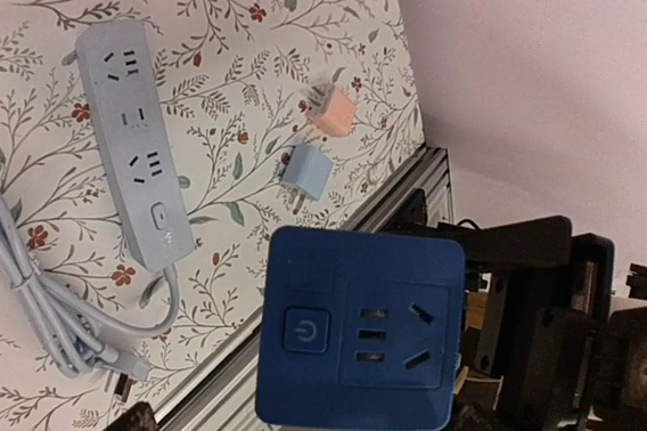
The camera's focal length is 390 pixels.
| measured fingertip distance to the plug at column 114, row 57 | 9.1 inches. |
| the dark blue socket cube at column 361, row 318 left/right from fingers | 0.6 inches to the right. |
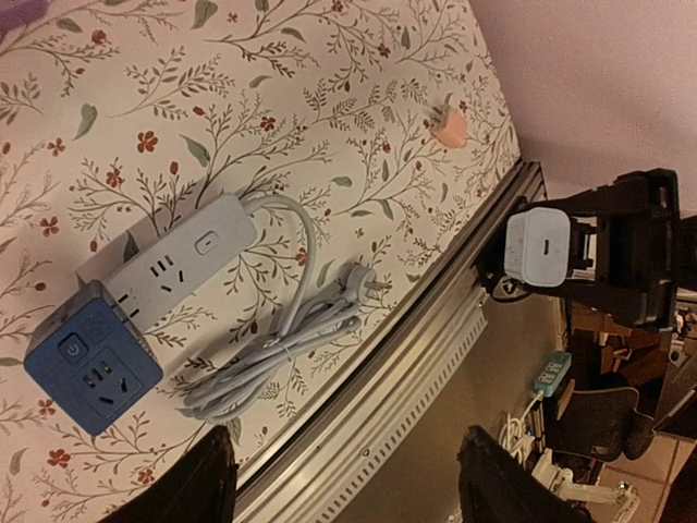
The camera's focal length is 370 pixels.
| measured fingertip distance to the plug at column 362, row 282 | 10.2 inches. |
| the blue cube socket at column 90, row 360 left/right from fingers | 5.1 inches to the left. |
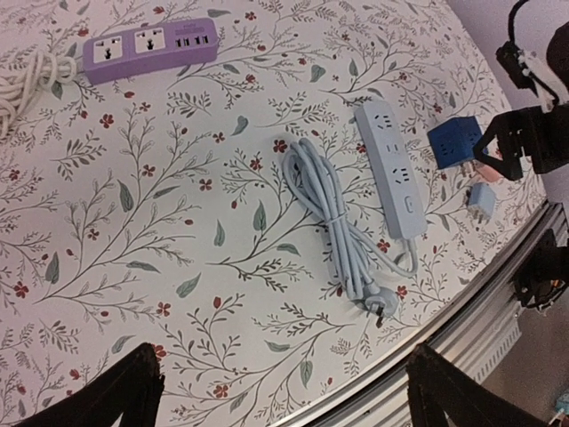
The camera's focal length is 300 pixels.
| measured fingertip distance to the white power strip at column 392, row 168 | 11.6 inches. |
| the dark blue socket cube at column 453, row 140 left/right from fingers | 9.0 inches to the right. |
